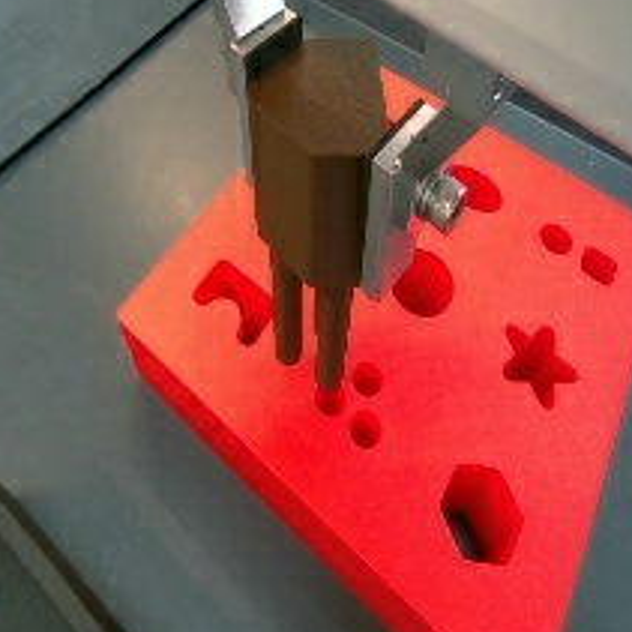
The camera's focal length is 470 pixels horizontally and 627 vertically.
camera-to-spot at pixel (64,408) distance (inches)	10.5
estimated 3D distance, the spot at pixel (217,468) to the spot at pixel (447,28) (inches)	8.6
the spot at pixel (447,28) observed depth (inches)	3.1
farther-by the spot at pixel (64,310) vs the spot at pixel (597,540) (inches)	1.6
